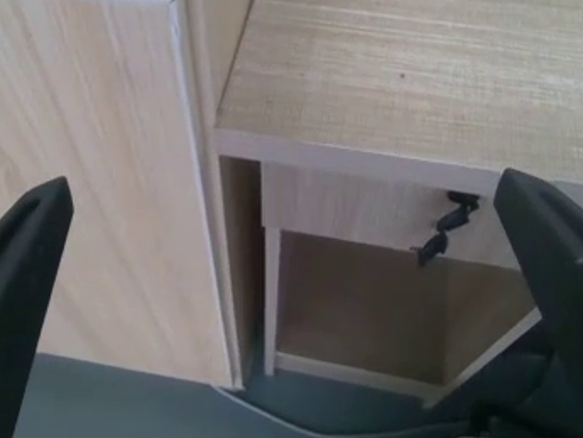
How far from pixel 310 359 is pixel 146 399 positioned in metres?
0.274

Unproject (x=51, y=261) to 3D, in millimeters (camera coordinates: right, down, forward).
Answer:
(-50, 9, 108)

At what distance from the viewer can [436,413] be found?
2.864ft

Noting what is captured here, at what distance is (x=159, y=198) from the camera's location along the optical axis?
14.74 inches

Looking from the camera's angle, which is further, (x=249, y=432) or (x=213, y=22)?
(x=249, y=432)

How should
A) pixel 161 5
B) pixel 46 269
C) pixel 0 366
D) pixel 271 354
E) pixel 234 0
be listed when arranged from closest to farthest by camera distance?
pixel 0 366 → pixel 46 269 → pixel 161 5 → pixel 234 0 → pixel 271 354

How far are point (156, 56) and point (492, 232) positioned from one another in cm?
26.1

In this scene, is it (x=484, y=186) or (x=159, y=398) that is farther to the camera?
(x=159, y=398)

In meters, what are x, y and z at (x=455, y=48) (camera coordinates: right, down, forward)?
(0.104, -0.111, 0.370)

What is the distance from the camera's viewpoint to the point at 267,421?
84.7 cm

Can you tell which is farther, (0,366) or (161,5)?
(161,5)

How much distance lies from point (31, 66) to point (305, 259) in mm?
635

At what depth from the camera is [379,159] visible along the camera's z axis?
326 mm

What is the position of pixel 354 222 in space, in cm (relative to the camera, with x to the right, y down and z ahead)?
(4.4, 0.3, 41.4)

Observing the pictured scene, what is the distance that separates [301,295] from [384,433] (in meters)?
0.244

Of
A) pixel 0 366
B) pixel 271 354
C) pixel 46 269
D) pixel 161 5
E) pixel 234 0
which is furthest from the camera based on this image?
pixel 271 354

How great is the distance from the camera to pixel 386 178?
1.106 ft

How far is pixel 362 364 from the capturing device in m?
0.795

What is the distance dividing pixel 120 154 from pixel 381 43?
0.185 metres

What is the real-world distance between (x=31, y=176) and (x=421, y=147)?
260 mm

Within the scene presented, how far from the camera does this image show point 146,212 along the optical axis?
0.392m

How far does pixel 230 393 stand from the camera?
2.831 feet

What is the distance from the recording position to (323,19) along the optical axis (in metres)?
0.377
